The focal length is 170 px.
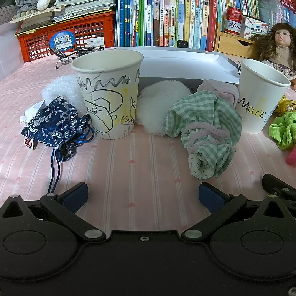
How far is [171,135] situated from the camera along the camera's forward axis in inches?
7.51

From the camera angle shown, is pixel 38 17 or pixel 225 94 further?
pixel 38 17

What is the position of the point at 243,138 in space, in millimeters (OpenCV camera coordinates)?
(127, -11, 201)

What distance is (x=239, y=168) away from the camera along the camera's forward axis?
16.8cm

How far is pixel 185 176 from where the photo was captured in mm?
162

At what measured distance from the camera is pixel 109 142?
192 mm

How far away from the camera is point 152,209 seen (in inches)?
5.45

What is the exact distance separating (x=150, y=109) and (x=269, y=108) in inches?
6.05

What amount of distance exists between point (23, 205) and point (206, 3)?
0.708 metres

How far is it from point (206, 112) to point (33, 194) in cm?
18.9

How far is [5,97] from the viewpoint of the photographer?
290 millimetres

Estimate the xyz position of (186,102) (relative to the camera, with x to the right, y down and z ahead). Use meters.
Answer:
(0.037, -0.044, 0.158)

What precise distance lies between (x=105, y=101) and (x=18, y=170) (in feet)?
0.436

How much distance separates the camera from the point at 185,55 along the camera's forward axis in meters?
0.404

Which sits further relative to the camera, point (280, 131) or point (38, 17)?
point (38, 17)

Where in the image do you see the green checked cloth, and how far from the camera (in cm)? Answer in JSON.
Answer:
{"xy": [204, 127], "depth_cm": 15.2}

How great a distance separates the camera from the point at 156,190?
0.151m

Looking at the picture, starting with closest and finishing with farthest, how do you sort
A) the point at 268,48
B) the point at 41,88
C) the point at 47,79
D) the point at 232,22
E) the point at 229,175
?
1. the point at 229,175
2. the point at 41,88
3. the point at 47,79
4. the point at 268,48
5. the point at 232,22
